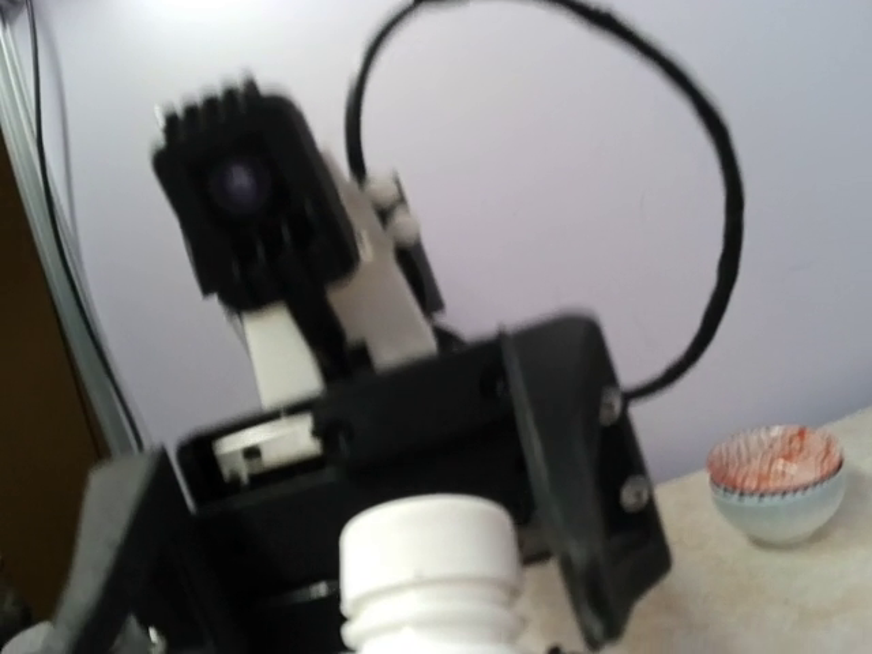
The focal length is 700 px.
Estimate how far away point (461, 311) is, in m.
0.738
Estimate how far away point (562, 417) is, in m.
0.119
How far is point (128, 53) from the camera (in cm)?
67.0
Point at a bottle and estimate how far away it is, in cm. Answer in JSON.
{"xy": [433, 559], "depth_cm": 8.5}
